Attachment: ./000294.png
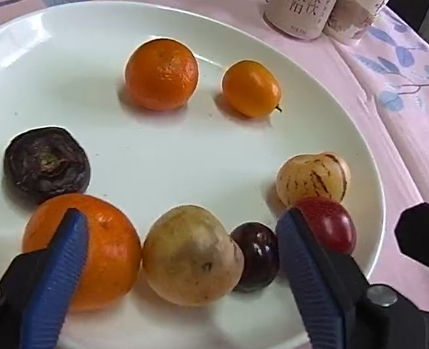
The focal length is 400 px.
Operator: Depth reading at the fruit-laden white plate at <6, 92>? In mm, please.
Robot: 210 mm
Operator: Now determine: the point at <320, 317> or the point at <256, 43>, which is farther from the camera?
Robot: The point at <256, 43>
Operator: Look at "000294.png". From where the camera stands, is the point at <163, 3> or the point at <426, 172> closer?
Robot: The point at <426, 172>
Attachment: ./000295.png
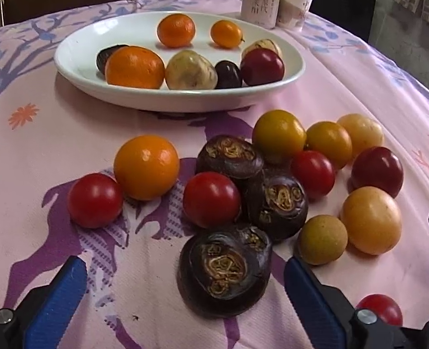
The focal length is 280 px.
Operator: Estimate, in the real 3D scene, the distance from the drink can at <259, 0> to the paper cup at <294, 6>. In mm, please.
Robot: 69 mm
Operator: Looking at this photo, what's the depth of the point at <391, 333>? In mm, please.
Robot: 61 mm
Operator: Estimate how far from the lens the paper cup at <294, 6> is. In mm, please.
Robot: 418 mm
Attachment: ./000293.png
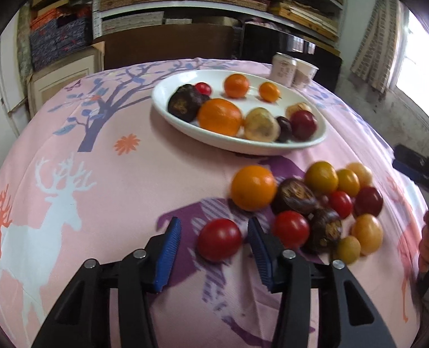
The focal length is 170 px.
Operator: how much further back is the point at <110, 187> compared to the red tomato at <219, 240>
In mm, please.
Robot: 40 mm
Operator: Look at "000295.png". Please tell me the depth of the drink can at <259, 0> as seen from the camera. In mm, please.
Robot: 401 mm
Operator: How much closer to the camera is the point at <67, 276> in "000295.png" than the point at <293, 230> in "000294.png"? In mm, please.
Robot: 22 mm
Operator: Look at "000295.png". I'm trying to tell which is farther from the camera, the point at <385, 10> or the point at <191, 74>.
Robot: The point at <385, 10>
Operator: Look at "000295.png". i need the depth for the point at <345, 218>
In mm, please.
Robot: 152 mm
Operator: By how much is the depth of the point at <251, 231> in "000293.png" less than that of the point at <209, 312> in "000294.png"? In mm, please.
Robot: 68 mm
